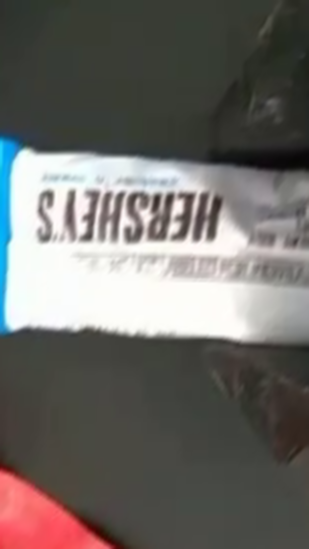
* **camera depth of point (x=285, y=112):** 3.4 inches
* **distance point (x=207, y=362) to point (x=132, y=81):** 2.1 inches
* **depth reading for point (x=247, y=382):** 3.3 inches
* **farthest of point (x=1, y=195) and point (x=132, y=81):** point (x=132, y=81)
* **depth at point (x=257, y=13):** 4.5 inches
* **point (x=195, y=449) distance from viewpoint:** 4.5 inches
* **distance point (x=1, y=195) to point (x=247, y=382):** 1.7 inches
